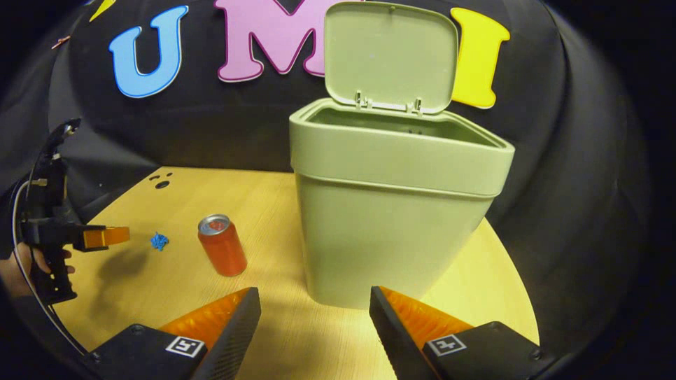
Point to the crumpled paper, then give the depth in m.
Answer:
(159, 241), 0.360 m

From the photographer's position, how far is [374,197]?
17.0 cm

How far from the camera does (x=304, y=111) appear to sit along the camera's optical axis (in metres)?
0.204

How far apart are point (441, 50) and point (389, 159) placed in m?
0.255

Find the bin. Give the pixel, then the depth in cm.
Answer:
(390, 218), 18.1 cm

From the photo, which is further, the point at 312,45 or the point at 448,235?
the point at 312,45

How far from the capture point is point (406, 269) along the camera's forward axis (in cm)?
21.7

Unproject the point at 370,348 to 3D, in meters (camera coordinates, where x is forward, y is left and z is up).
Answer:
(0.230, -0.052, -0.242)

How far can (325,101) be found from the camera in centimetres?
28.8

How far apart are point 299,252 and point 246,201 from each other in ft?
0.729

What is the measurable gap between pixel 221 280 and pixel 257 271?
67 millimetres

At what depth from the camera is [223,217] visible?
0.308m

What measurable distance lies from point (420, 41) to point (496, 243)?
0.470 meters

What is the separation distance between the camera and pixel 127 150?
55.8 cm

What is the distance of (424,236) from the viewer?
187mm

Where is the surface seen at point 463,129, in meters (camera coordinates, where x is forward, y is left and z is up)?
(0.242, -0.159, 0.086)

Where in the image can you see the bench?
(285,372)

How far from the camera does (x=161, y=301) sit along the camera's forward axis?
24.5cm

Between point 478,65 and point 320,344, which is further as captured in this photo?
point 478,65

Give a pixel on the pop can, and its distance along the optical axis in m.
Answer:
(222, 245), 0.289 m

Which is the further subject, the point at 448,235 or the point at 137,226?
the point at 137,226
